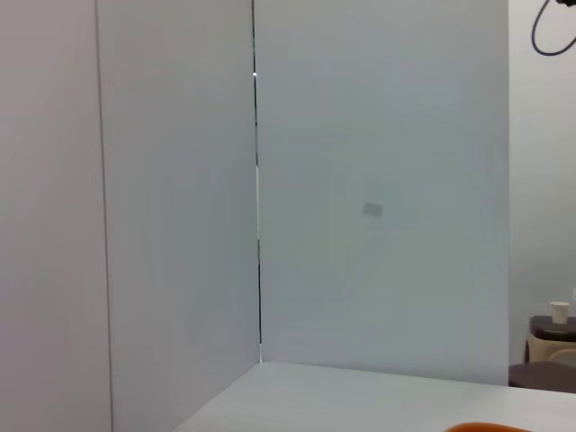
Point to any wall panels. If it isn't there, say "null".
(360, 180)

Say the depth of the point at (319, 31). Roughly is fine. Say it as you would aloud.
ninety centimetres

Estimate how far from the lens the point at (449, 70) is. Roughly is fine. Say it as you would aloud.
eighty-three centimetres

